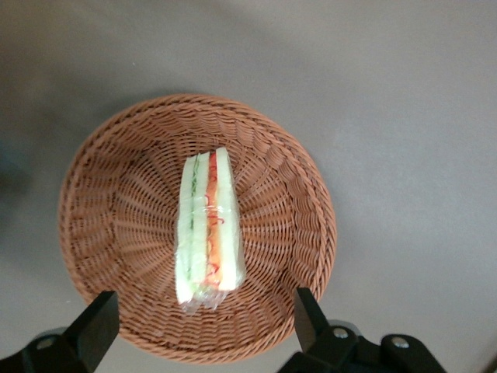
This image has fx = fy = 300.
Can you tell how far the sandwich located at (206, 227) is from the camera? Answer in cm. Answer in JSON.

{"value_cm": 26.2}

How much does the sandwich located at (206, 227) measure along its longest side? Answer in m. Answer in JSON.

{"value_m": 0.150}

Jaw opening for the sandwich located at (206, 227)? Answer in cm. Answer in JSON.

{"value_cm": 5.7}

